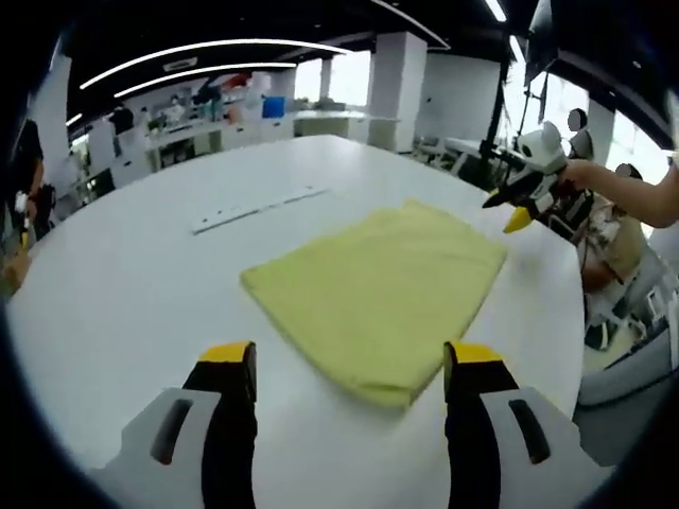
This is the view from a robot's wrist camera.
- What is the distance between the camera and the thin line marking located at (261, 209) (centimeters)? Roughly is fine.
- The camera is 38 centimeters from the thin line marking located at (261, 209).
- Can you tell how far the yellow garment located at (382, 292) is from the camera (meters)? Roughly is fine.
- Roughly 0.25 meters.
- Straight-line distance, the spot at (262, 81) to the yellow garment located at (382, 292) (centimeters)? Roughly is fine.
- About 628 centimeters, straight-line.
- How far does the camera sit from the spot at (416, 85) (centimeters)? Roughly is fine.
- Its depth is about 325 centimeters.
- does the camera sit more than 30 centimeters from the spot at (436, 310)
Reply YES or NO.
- NO
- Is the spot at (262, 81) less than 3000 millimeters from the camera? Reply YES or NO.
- NO
